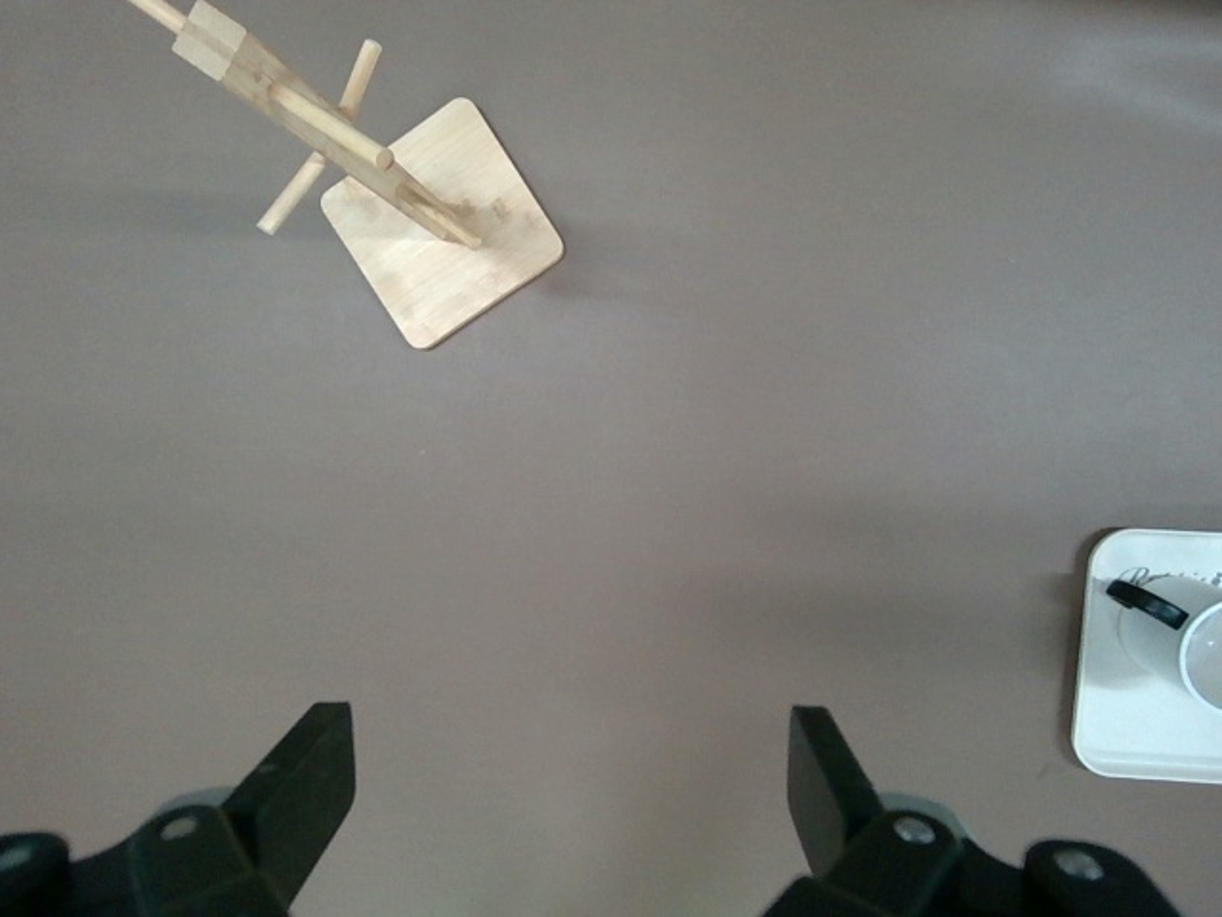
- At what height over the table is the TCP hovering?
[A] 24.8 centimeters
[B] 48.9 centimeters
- B
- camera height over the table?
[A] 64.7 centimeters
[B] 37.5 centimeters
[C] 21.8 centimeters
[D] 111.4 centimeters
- A
